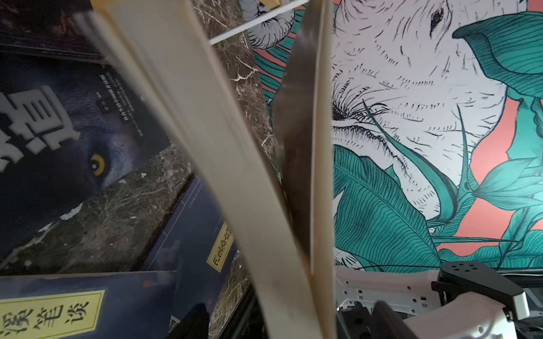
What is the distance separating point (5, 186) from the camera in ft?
0.632

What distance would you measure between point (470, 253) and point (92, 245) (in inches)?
36.07

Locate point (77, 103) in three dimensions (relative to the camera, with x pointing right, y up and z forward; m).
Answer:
(-0.185, 0.059, 0.248)

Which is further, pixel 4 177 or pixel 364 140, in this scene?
pixel 364 140

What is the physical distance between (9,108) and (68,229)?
0.102m

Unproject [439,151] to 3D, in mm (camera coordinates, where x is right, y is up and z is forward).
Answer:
(474, 47, 650)

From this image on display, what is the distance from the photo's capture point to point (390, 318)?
7.7 cm

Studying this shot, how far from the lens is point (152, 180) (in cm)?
32.6

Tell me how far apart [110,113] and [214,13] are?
380 millimetres

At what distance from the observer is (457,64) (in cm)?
58.9

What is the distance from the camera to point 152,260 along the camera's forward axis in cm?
29.5

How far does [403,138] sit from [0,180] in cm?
76.0

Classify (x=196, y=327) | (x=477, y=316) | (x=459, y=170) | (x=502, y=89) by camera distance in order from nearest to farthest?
(x=196, y=327)
(x=477, y=316)
(x=502, y=89)
(x=459, y=170)

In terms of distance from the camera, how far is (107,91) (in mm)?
276

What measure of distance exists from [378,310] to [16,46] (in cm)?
27.5

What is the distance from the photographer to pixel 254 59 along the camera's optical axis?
699 mm

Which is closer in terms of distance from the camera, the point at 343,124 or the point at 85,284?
the point at 85,284

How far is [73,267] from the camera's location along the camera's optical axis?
233 mm

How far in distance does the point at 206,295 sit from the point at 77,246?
0.174 metres

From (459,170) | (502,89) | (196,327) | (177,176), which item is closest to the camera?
(196,327)

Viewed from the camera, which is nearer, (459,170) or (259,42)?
(459,170)

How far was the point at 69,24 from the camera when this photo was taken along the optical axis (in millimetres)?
220

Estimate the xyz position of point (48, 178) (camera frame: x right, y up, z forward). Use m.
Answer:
(-0.186, -0.008, 0.216)
